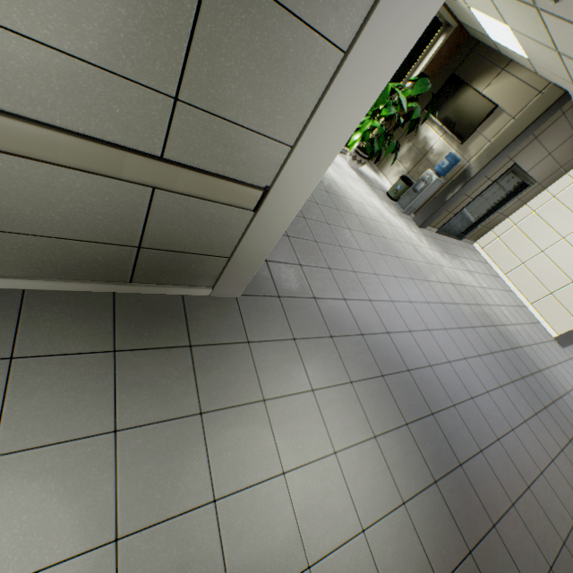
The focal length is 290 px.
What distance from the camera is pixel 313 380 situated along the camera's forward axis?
2600 millimetres

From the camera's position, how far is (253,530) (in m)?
1.70

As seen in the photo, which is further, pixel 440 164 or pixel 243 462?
pixel 440 164

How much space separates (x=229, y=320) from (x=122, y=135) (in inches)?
62.2

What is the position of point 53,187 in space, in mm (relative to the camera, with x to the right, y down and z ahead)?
(-1154, -489, 1417)

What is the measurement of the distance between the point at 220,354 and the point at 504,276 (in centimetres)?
900

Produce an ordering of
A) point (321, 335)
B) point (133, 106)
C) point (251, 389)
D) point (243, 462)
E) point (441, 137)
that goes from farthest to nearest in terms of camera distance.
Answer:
1. point (441, 137)
2. point (321, 335)
3. point (251, 389)
4. point (243, 462)
5. point (133, 106)

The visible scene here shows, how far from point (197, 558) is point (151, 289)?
1698mm

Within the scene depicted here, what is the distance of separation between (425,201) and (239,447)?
7012 mm

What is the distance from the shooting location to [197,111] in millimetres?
1342

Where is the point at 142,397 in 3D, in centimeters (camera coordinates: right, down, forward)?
(-92, 70, 183)

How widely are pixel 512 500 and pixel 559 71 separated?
614 cm

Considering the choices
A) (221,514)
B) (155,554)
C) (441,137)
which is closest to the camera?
(155,554)

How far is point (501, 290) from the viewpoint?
7.48 metres

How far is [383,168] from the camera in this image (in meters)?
8.02

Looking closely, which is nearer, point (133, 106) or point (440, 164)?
point (133, 106)

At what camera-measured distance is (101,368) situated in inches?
71.1

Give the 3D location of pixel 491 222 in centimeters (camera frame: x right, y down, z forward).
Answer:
(580, -182, 812)

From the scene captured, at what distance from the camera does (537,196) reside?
7688mm

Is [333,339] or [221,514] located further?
[333,339]

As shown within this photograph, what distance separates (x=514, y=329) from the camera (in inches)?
243

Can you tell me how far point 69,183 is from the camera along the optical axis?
4.67ft

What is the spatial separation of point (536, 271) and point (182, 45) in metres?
9.61
